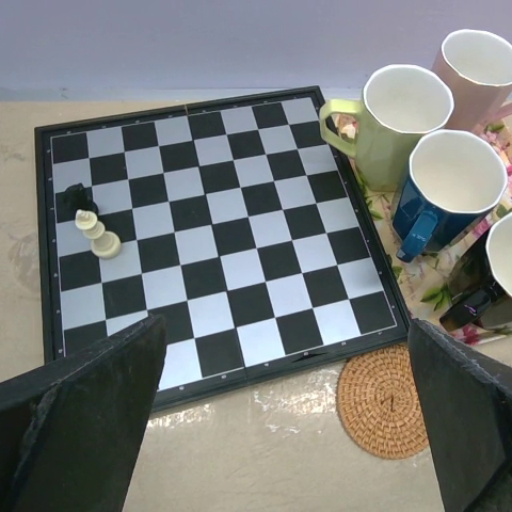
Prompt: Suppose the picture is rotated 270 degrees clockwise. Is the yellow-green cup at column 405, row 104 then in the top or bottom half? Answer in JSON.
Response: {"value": "top"}

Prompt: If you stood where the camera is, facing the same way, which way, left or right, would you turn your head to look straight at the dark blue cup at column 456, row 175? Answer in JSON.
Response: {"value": "right"}

